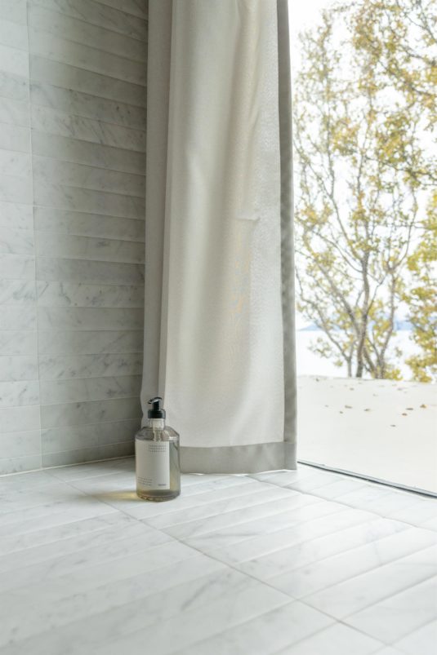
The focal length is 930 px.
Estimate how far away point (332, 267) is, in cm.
216.1
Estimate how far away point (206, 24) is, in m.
1.85
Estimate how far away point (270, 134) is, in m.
1.84
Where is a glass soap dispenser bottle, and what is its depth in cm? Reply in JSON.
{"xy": [157, 457], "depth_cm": 165.7}
